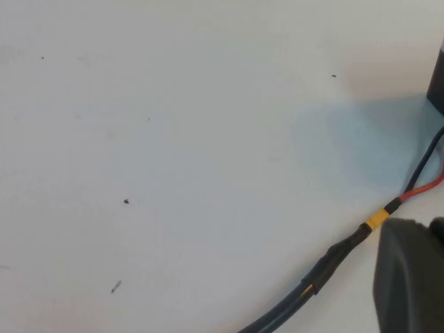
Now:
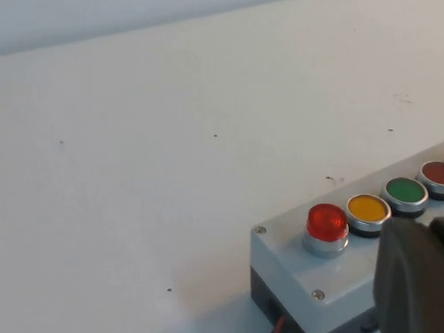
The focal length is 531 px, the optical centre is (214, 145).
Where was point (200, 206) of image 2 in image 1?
[375, 18]
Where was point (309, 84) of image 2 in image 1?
out of view
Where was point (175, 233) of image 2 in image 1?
[345, 35]
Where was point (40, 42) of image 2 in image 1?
out of view
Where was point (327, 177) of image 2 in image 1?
out of view
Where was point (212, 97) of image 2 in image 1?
out of view
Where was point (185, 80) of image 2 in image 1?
out of view
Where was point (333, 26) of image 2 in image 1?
out of view
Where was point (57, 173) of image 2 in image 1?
out of view
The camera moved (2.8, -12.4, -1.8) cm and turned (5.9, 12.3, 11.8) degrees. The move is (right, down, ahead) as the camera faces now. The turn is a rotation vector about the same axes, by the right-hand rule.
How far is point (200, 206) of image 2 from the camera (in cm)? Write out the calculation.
Match in image 1: (375, 18)
Lens distortion: small
With the camera's turn undone = (375, 18) rotated by (-5.9, -12.3, -11.8) degrees = (233, 61)
Disparity in y = 61 - 206 = -145 px
Pixels from centre = 61 - 145 = -84 px
Depth = (focal length * move down - pixels from centre * move ahead) / disparity = (531 * (-12.4) - (-84) * (-1.8)) / (-145) = (-6584.4 - 151.2) / (-145) = -6735.6 / (-145) = 46.5 cm
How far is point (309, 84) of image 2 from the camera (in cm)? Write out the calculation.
Match in image 1: out of view, so can't triangulate
Depth by eye ~ 62.2 cm
